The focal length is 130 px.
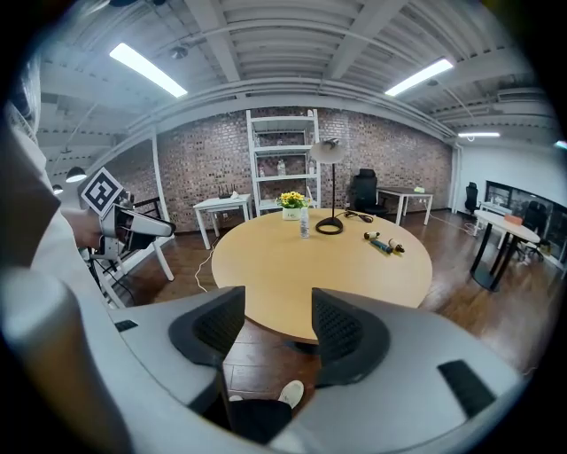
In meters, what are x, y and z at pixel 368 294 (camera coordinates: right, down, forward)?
(0.221, 0.185, 0.280)

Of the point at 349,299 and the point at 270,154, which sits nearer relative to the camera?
the point at 349,299

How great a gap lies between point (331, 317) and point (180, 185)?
3.309m

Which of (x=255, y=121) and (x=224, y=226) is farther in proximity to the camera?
(x=224, y=226)

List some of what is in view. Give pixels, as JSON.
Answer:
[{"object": "clear bottle", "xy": [304, 224]}]

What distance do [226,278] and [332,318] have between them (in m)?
0.401

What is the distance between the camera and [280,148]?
5.775ft

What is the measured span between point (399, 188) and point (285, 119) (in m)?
2.893

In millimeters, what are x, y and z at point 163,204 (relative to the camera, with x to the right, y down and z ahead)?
(-2587, -383, 2374)

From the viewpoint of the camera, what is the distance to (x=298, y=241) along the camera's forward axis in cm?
59.3

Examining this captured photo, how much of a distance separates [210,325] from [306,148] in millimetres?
2112

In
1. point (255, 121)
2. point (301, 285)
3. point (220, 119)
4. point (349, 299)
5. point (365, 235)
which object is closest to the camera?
point (349, 299)

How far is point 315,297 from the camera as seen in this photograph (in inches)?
3.44

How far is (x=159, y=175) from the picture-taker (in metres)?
2.278

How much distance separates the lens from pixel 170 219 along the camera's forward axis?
2.619 metres

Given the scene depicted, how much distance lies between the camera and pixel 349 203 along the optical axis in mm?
2736

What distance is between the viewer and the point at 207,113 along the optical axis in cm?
197.1

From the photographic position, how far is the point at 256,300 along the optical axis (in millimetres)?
310
